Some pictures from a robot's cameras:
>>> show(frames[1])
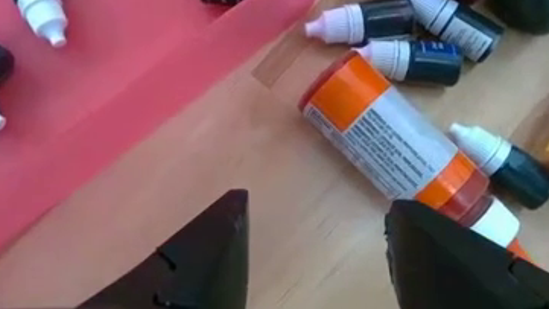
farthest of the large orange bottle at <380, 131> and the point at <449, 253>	the large orange bottle at <380, 131>
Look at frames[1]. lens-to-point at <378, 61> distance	210 millimetres
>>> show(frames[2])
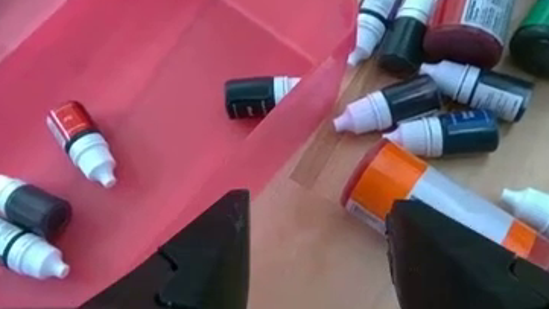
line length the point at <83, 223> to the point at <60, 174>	30 millimetres
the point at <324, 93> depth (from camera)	210 millimetres
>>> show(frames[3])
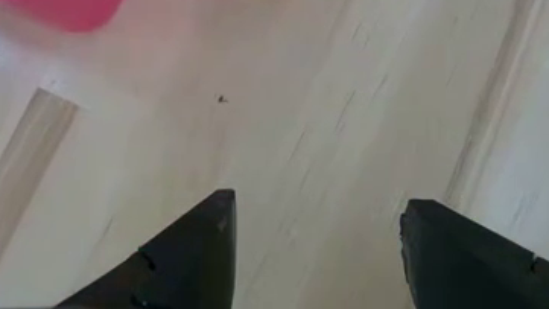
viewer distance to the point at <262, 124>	180 millimetres
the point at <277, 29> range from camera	185 millimetres
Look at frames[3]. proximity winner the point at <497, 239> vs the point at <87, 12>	the point at <497, 239>
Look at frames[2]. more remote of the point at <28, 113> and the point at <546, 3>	the point at <28, 113>
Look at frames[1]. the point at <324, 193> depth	214 millimetres
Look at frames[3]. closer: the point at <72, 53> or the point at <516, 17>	the point at <516, 17>
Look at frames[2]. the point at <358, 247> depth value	215 millimetres
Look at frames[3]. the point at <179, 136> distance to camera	186 millimetres
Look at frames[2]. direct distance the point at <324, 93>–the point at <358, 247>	68 millimetres
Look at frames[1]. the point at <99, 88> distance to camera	221 millimetres
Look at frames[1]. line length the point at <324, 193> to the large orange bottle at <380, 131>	42 millimetres
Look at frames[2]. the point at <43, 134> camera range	260 millimetres
